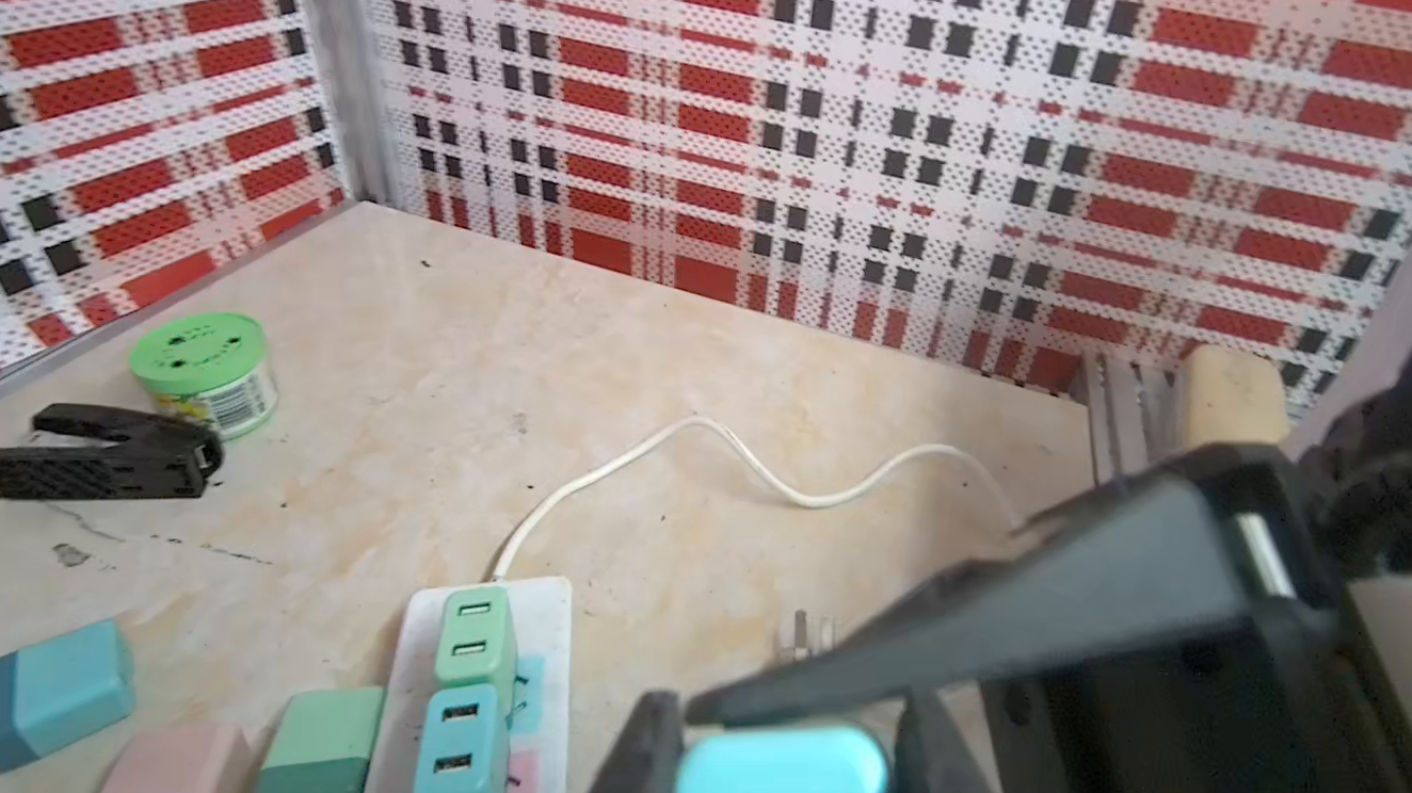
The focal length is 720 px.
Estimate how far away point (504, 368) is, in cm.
54.2
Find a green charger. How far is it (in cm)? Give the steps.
Pixel: (317, 759)
Edges: (267, 750), (366, 775)
Apparent span = sqrt((366 - 267)**2 + (775 - 750)**2) = 102 px
Actual span ~ 4.3 cm
Distance from the camera = focal length * actual span / apparent span = 720 * 4.3 / 102 = 30.4 cm
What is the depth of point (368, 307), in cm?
58.1
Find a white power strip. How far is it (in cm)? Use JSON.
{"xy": [551, 615], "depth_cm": 35.7}
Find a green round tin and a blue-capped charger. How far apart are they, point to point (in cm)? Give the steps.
Green round tin: pixel (205, 370), depth ~ 43.1 cm
Blue-capped charger: pixel (50, 693), depth ~ 30.5 cm
Gap in the image plane ~ 12.7 cm
Depth gap = 43.1 - 30.5 = 12.6 cm
Distance = sqrt(gap in the image plane**2 + depth gap**2) = sqrt(12.7**2 + 12.6**2) = 17.9 cm
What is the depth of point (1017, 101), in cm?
56.6
